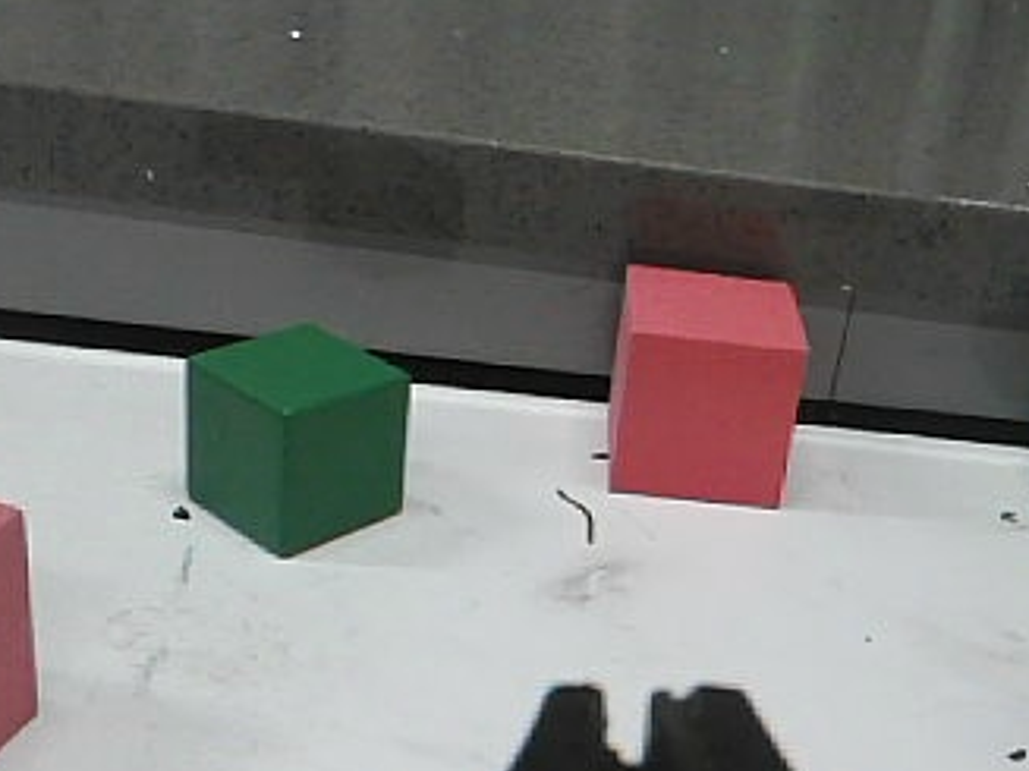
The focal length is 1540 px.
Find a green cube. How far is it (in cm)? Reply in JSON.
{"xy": [294, 413], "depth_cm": 44.1}
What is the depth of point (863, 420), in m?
0.600
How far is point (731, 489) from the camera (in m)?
0.525
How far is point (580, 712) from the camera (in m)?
0.117
